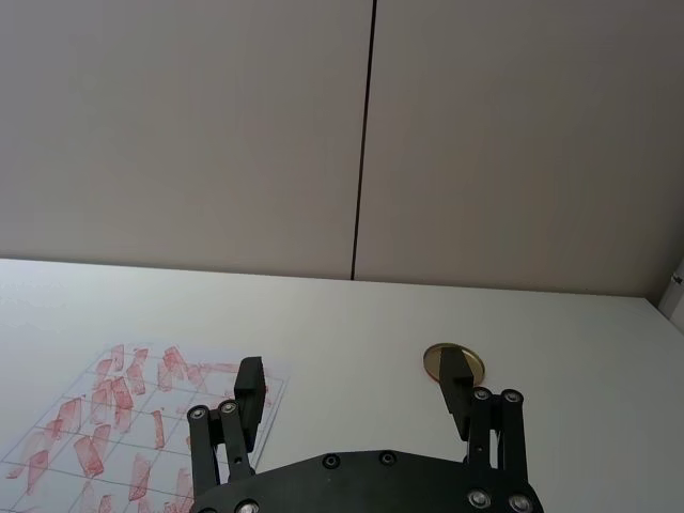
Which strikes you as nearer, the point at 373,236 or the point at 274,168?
the point at 274,168

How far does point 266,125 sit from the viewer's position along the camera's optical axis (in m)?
0.495

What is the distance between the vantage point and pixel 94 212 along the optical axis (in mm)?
556

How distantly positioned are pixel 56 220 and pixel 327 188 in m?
0.371

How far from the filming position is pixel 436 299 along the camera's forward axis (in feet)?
1.837

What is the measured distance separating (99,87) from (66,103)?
0.048 meters

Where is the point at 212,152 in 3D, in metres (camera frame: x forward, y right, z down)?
(0.513, -0.156, -0.128)

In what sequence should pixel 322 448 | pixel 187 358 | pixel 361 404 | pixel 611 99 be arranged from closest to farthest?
pixel 322 448 → pixel 361 404 → pixel 187 358 → pixel 611 99

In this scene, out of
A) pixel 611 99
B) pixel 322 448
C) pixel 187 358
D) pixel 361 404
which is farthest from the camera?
pixel 611 99

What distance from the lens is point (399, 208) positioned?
54.3 cm

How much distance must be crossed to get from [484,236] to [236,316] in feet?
1.100

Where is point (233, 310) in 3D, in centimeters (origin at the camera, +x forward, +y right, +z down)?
(51.1, -12.9, 6.5)

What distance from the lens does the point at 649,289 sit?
0.592m

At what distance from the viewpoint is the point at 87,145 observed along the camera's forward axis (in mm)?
513

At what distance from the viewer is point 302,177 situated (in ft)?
1.725

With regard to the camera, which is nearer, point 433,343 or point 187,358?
point 187,358

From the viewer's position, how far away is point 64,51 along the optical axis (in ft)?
1.512

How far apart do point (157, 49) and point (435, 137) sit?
1.072 feet

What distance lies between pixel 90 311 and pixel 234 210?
8.22 inches

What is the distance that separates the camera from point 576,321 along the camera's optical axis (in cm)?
53.7

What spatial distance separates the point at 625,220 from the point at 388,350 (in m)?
0.359

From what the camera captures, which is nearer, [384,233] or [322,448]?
[322,448]

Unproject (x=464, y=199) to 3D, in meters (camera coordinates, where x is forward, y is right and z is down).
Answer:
(0.534, 0.158, -0.073)
